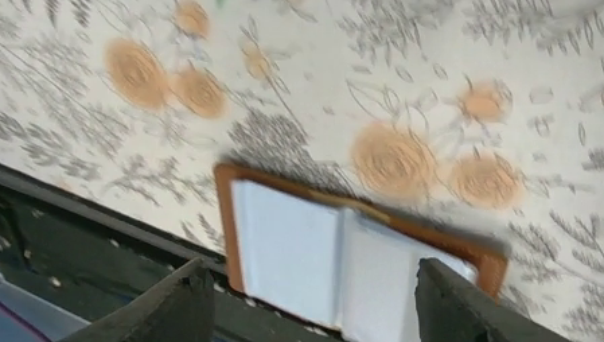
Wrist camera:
- please estimate depth for pixel [202, 4]
Answer in m.
- 0.271m
- Depth of pixel [267, 313] from the viewer? Answer in m.
- 0.383m
- Does the camera see pixel [392, 177] from a shorter distance than pixel [258, 291]? True or false?
- true
